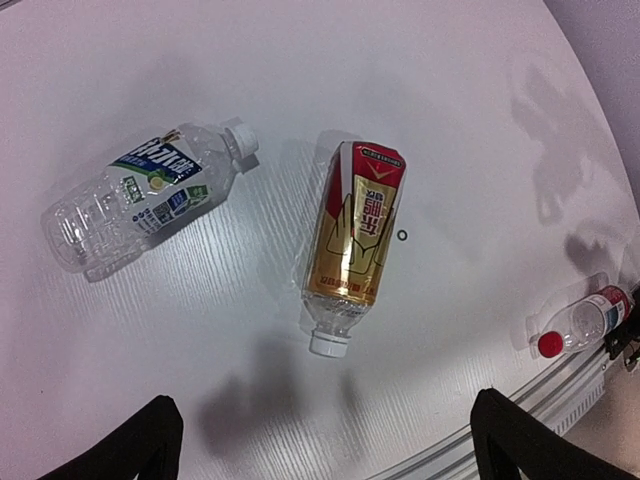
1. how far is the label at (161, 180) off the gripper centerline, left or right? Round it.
That's 12 centimetres to the left.
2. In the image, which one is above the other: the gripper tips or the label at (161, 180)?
The label at (161, 180) appears above the gripper tips in the image.
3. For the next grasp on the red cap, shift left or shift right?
I'd say right.
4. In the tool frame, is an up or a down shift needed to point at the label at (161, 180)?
You'd move up.
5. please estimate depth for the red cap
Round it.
Estimated at 33 centimetres.
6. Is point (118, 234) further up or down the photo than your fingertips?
In the photo, point (118, 234) appears further up.
